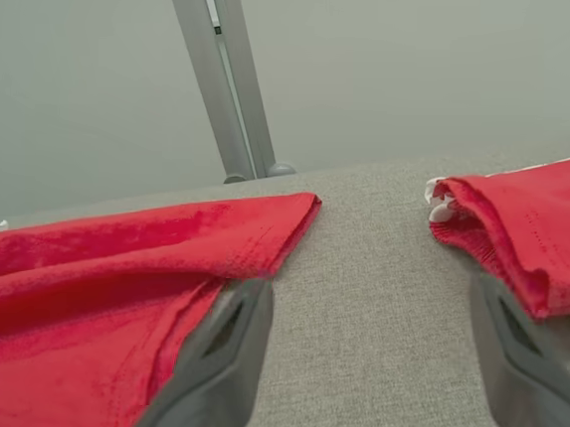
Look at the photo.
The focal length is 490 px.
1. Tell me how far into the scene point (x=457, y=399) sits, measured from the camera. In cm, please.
Around 18.7 cm.
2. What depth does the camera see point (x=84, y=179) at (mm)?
Around 728 mm.
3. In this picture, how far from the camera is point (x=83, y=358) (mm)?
Around 237 mm.
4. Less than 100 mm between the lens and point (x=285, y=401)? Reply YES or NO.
NO.
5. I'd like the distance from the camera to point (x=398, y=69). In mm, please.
Around 638 mm.
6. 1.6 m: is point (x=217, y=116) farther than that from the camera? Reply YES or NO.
NO.
